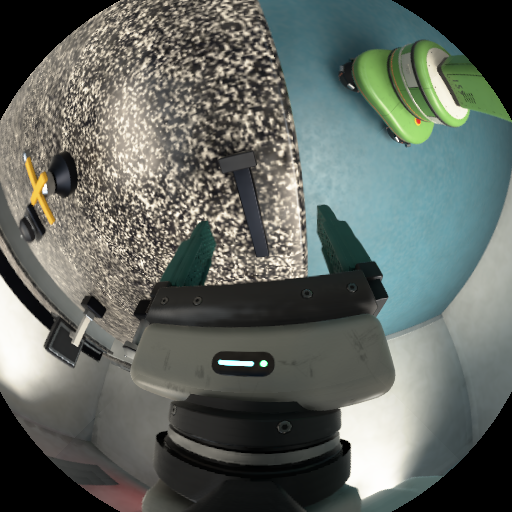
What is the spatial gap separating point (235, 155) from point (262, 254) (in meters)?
0.162

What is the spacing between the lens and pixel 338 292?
58 mm

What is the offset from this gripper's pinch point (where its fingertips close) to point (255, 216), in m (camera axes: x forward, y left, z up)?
(0.092, 0.007, 0.029)

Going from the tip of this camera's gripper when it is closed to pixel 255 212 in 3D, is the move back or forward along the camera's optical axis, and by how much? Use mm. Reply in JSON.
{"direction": "forward", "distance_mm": 88}

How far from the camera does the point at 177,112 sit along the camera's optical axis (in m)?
0.157

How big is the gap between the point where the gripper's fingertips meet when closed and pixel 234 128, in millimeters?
138

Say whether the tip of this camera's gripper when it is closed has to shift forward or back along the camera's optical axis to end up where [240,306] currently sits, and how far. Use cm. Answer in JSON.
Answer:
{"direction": "back", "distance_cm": 8.9}

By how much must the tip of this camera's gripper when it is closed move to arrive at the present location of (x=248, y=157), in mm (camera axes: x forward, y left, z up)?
(28, 15, 86)

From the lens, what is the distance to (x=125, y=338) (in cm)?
81.4

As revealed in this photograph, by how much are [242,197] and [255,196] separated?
0.017 m

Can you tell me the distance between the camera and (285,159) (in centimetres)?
20.1

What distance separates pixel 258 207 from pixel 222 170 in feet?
0.236

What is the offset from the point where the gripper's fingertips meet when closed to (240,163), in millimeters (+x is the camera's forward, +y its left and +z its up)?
(33, 24, 81)

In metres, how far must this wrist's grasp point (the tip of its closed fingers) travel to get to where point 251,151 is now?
0.096

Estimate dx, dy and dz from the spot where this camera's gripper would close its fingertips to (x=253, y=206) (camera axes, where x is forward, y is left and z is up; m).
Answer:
(0.082, 0.010, 0.041)

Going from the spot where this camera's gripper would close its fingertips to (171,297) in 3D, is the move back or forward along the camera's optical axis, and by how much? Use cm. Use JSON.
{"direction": "back", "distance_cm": 8.0}

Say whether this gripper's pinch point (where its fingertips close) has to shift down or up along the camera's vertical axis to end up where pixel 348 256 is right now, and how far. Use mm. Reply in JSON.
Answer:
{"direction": "down", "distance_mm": 27}

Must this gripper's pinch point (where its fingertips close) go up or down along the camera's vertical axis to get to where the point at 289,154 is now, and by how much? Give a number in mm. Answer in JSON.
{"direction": "up", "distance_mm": 104}

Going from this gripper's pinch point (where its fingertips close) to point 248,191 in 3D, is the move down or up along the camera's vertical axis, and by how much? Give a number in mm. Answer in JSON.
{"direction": "up", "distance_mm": 58}

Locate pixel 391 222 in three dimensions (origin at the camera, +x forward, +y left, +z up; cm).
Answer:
(105.1, -105.0, 26.0)
